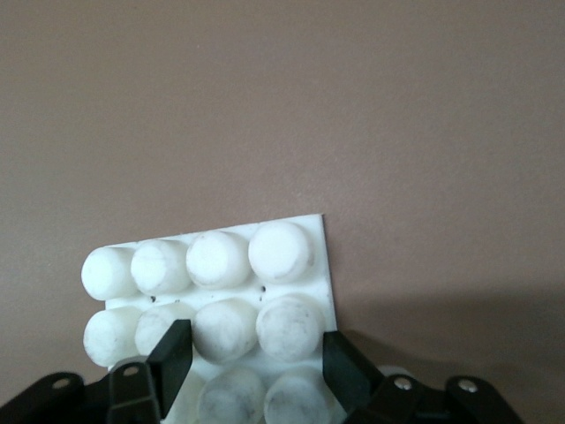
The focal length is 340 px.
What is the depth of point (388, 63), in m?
0.160
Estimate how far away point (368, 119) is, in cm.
16.0
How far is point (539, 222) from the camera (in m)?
0.132
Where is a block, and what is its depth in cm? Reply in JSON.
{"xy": [250, 283], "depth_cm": 16.1}
